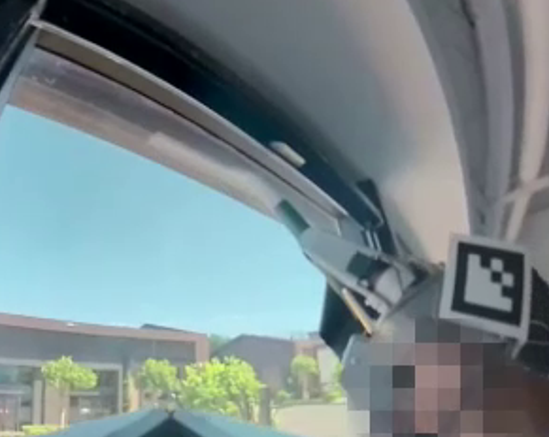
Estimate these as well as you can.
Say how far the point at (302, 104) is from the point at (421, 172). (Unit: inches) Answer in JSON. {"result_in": 17.7}
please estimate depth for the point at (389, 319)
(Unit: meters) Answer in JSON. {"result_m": 0.197}
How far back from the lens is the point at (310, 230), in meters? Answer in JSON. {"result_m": 0.274}
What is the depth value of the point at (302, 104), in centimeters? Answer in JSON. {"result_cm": 57.7}
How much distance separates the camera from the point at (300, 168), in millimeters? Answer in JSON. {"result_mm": 503}
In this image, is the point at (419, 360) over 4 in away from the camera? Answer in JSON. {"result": true}
